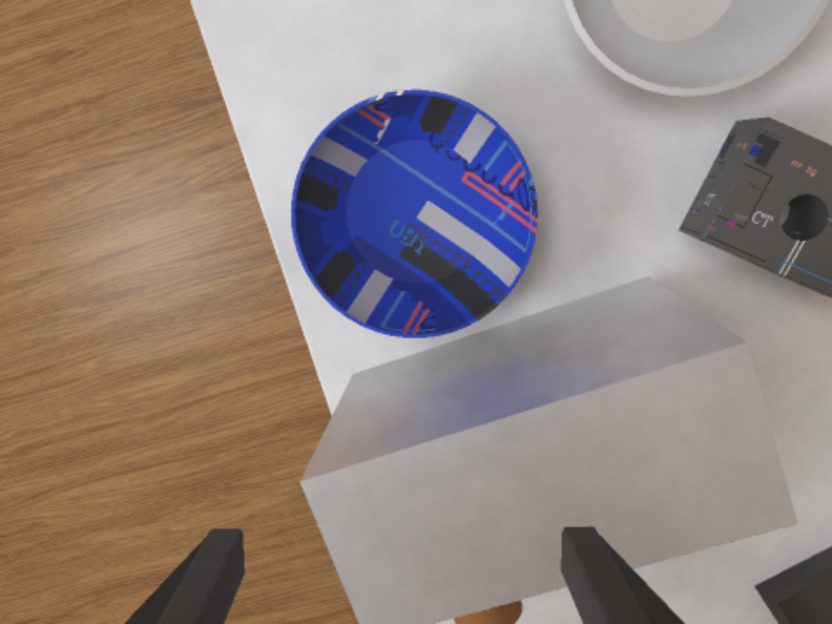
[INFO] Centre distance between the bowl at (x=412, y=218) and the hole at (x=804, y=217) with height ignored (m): 0.162
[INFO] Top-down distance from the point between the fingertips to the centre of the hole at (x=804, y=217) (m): 0.165
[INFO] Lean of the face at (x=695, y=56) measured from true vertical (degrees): 43
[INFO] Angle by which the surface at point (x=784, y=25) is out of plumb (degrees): 24
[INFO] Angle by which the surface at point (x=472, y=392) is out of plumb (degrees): 0
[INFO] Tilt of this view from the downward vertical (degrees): 13
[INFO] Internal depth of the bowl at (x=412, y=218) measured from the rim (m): 0.028
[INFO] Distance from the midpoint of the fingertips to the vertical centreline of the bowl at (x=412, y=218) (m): 0.060
